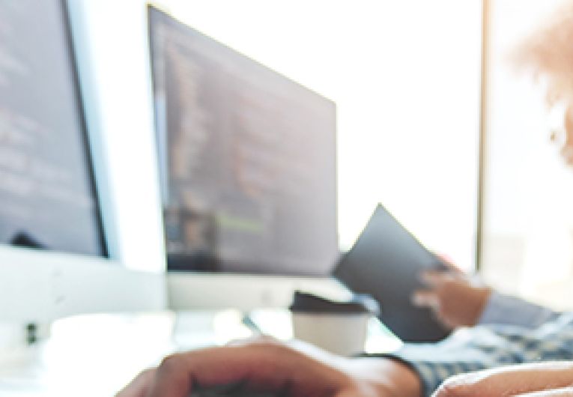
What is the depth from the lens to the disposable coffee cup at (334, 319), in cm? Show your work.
Edge pixels: (289, 308), (368, 323)
Physical size across the view ≈ 9.5 cm
Apparent size = sqrt((368 - 289)^2 + (323 - 308)^2) = 80 px
Focal length ≈ 560 px
Distance = focal length * physical size / apparent size = 560 * 9.5 / 80 = 66.5 cm
